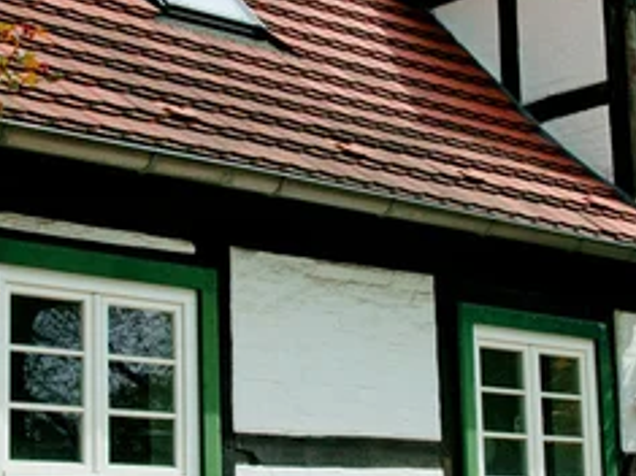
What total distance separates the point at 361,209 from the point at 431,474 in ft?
4.80

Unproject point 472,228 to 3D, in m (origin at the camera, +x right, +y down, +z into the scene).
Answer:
(0.79, -0.05, 8.61)

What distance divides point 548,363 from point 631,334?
69cm

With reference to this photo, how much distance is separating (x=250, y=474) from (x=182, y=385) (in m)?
0.54

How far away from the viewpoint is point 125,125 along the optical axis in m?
7.44

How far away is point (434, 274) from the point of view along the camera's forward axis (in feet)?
29.1

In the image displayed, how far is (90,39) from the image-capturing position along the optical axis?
27.0ft

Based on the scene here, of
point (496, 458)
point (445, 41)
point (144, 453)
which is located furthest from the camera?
point (445, 41)

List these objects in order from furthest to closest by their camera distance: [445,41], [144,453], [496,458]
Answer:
1. [445,41]
2. [496,458]
3. [144,453]

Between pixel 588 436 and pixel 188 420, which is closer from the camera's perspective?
pixel 188 420

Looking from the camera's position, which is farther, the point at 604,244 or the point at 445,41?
the point at 445,41

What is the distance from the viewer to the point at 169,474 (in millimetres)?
7460

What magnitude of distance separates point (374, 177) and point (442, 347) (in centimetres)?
106

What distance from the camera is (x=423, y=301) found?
8.77 metres

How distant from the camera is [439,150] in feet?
30.4

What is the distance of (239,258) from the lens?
314 inches

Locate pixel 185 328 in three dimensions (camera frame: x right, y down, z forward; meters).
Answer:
(-0.60, 0.41, 7.69)

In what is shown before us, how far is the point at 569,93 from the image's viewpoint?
34.6 feet

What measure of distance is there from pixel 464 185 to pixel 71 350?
8.58ft

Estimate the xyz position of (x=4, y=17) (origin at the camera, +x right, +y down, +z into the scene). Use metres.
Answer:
(-1.49, -1.04, 8.02)

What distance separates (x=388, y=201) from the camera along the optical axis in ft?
26.8

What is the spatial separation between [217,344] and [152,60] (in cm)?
153
